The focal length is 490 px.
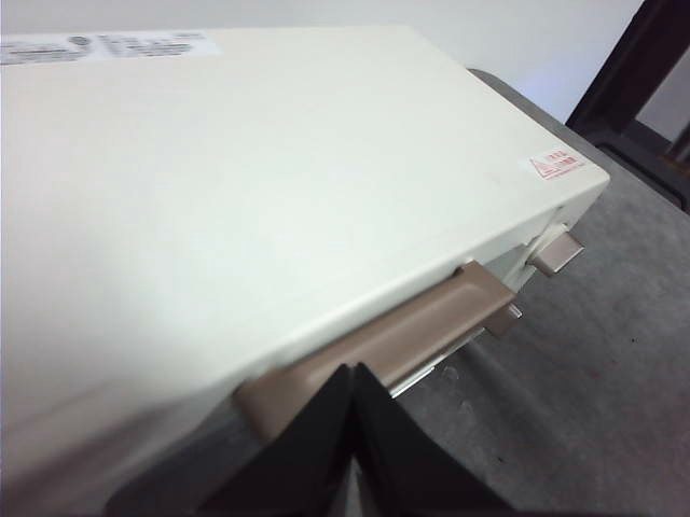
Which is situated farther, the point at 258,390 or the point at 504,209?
the point at 504,209

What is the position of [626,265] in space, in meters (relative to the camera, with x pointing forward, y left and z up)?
(0.644, -0.358, -0.009)

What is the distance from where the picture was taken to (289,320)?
16.9cm

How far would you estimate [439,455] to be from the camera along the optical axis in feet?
0.252

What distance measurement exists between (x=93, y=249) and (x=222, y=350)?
58 mm

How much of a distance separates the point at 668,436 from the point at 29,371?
0.523m

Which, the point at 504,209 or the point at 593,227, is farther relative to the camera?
the point at 593,227

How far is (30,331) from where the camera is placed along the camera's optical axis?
0.460 ft

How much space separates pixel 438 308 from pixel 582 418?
0.316 m

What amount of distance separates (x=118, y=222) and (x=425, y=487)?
149mm

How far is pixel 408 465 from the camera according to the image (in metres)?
0.074

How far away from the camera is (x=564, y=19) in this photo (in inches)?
40.37

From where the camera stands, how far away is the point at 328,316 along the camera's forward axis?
0.177 meters

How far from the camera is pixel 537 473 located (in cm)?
39.3

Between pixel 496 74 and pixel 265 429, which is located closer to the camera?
pixel 265 429

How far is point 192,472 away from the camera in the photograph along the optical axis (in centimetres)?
23.9

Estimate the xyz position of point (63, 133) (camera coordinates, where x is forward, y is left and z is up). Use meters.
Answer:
(0.200, 0.118, 0.051)

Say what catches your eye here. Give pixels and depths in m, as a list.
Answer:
- handle (399, 339): 0.193 m
